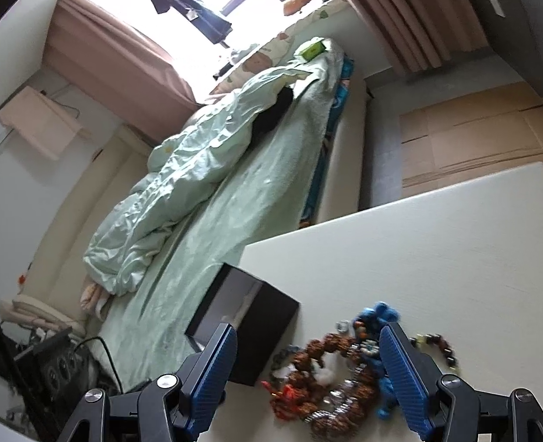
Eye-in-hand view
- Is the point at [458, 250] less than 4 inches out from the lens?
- No.
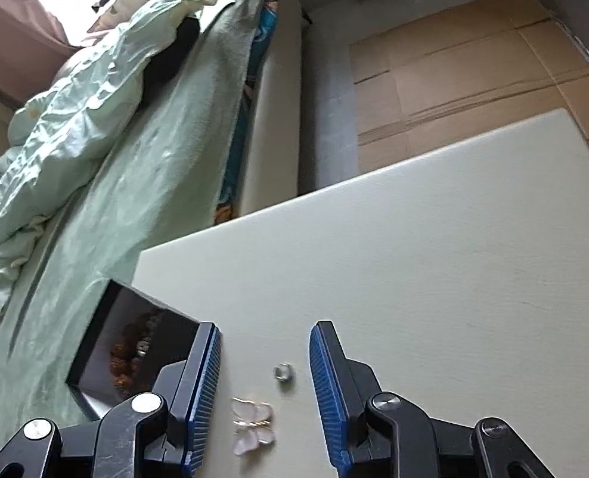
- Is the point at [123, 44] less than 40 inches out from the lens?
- Yes.
